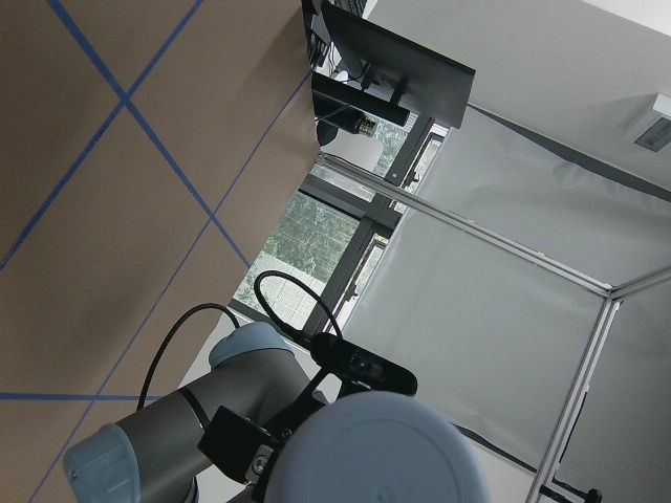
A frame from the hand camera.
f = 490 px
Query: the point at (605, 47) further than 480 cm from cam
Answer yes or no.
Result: no
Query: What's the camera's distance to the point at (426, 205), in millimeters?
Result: The depth is 1397 mm.
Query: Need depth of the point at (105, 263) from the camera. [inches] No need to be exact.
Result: It's 28 in away.
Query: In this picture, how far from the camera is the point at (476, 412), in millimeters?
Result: Depth: 2527 mm.
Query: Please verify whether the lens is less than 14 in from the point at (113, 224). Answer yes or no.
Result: no
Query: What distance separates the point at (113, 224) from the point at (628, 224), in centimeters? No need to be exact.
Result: Around 301 cm, point to point.
